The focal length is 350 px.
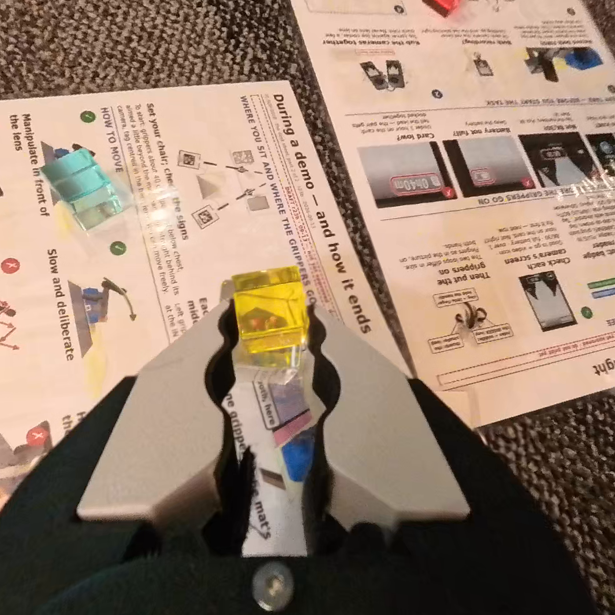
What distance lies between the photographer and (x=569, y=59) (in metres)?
0.35

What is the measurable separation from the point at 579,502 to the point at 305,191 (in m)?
0.24

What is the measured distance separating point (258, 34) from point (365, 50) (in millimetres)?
80

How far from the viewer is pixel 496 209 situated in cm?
26.5

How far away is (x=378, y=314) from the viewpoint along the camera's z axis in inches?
8.31

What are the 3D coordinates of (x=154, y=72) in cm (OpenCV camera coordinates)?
(-10.1, -14.8, 23.8)

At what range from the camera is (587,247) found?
272 mm

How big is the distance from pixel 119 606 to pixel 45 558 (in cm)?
1.8

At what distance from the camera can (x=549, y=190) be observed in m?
0.28

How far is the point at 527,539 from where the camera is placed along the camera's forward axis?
0.194ft

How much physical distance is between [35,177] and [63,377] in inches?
4.53

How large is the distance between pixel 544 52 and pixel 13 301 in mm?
438

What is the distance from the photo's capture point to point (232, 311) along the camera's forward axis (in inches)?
4.91

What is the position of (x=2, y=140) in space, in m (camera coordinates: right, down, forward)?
(-0.171, -0.091, 0.194)

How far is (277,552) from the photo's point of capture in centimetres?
15.3

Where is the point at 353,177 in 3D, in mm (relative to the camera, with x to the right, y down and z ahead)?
(27, -82, 245)

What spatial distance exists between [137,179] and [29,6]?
0.463ft

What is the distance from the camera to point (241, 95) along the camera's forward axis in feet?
0.81
